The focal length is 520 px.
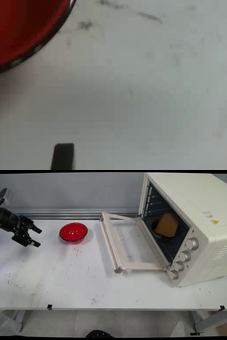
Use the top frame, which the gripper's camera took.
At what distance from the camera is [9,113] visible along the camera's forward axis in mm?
351

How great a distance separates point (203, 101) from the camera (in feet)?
1.182

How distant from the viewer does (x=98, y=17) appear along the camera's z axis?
37.4 centimetres

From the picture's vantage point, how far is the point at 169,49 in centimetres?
37.0

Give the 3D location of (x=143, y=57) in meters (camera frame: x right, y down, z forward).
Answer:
(0.021, -0.019, 0.367)

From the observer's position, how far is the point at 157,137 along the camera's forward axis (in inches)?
13.85

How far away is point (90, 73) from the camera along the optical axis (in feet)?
1.187

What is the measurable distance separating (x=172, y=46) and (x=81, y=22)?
0.219ft

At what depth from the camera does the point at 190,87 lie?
1.190 ft

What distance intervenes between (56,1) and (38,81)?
6.0 centimetres

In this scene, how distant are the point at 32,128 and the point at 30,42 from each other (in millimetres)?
70

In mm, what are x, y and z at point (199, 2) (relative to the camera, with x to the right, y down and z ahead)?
(62, -60, 382)

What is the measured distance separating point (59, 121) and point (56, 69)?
0.038 m

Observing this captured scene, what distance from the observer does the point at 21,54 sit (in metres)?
0.301

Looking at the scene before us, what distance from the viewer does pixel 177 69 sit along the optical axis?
0.366m

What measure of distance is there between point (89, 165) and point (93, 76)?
0.061 meters

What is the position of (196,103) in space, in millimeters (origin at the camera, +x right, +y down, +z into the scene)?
(56, 13, 360)
